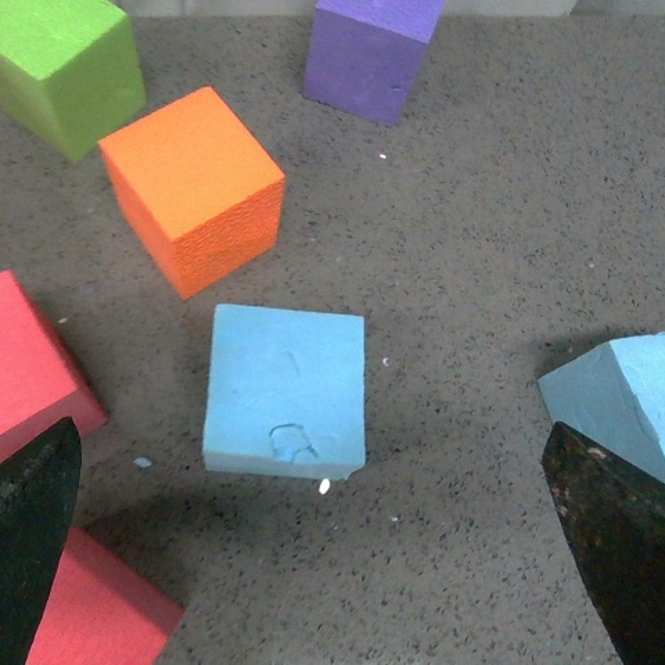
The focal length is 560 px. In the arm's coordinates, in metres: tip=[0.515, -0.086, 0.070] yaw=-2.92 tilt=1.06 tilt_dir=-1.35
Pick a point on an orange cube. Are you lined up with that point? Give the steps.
Orange cube: pixel (198, 187)
Spot straight below the gripper: (269, 567)
Error right in the picture ≈ -0.034 m
Error up in the picture ≈ 0.138 m
Picture right, in the arm's axes = (cos(yaw), sin(yaw)) = (cos(-2.92), sin(-2.92)) = (-0.976, -0.220)
Picture up, in the arm's axes = (-sin(yaw), cos(yaw)) = (0.220, -0.976)
Move = error right * picture right + error up * picture up = -0.034 * (-0.976, -0.220) + 0.138 * (0.220, -0.976) = (0.064, -0.127) m
Goal = tip + move = (0.515, -0.086) + (0.064, -0.127) = (0.579, -0.213) m
Distance to move = sqrt(0.064^2 + (-0.127)^2) = 0.142 m
Lined up (within 0.02 m)? 0.142 >= 0.02, so no
